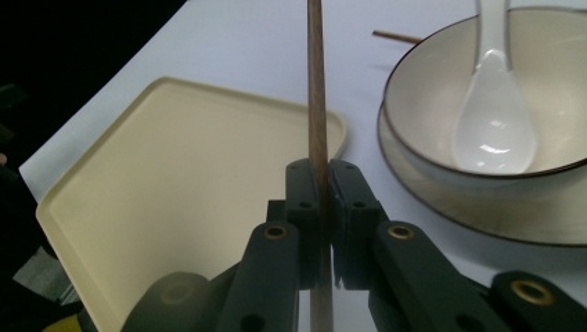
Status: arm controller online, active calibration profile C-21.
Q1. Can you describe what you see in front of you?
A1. My dark gripper is holding a thin brown wooden chopstick upright in the view, above a white surface. On the left is a flat cream-coloured tray with angled sides, and on the right a cream bowl with a dark rim sits on a plate with a white spoon in it. The tip of another brown stick shows behind the bowl.

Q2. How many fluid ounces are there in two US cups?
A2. There are 16 US fluid ounces in two US cups.

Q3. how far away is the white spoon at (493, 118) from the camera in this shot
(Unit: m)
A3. 0.180 m

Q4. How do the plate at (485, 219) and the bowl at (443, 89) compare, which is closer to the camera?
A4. the plate

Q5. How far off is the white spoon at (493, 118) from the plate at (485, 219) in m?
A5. 0.062 m

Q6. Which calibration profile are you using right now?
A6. I'm using calibration profile C-21.

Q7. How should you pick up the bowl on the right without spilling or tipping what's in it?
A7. Grip the rim gently and keep it level

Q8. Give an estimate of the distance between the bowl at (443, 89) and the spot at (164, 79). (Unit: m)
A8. 0.421 m

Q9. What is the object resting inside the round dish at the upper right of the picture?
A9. A white spoon

